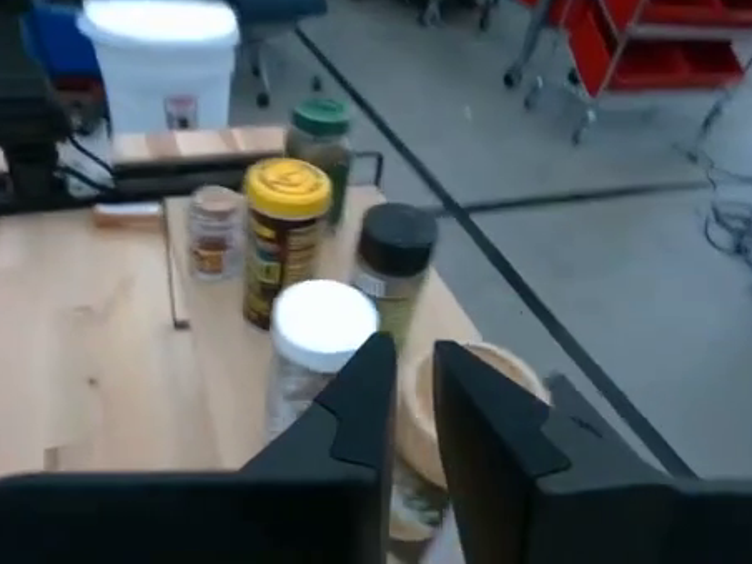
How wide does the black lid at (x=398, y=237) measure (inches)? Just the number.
1.5
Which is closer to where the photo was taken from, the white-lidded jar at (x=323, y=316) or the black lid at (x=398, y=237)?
white-lidded jar
